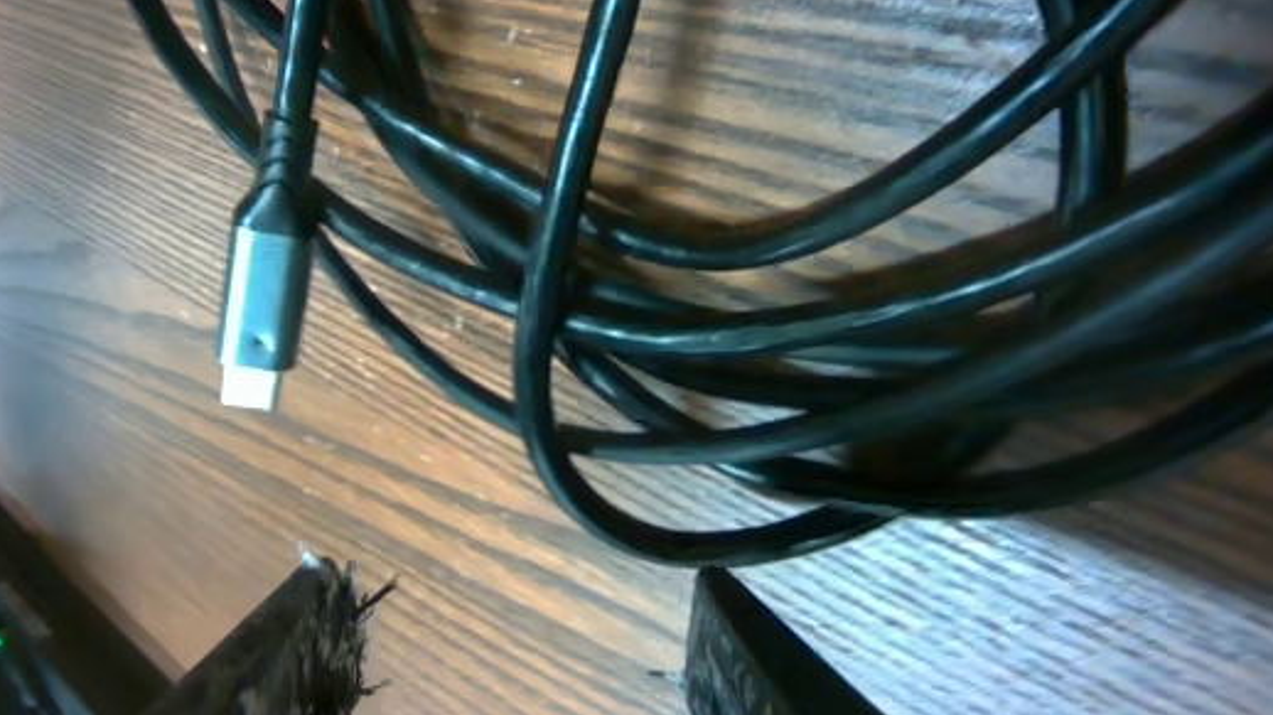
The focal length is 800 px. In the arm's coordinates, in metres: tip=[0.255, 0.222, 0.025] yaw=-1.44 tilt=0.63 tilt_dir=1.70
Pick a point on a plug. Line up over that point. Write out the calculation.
Plug: at (256, 315)
Spot straight below the gripper: (611, 521)
Gap right in the image ~ -0.046 m
Gap up in the image ~ 0.024 m
Image right, in the arm's axes = (cos(yaw), sin(yaw)) = (cos(-1.44), sin(-1.44)) = (0.130, -0.991)
Image up, in the arm's axes = (-sin(yaw), cos(yaw)) = (0.991, 0.130)
Move = gap right * image right + gap up * image up = -0.046 * (0.130, -0.991) + 0.024 * (0.991, 0.130) = (0.018, 0.049) m
Goal = tip + move = (0.255, 0.222) + (0.018, 0.049) = (0.273, 0.271) m
Distance to move = sqrt(0.018**2 + 0.049**2) = 0.052 m
Lined up to begin with (within 0.02 m)? 0.052 >= 0.02, so no
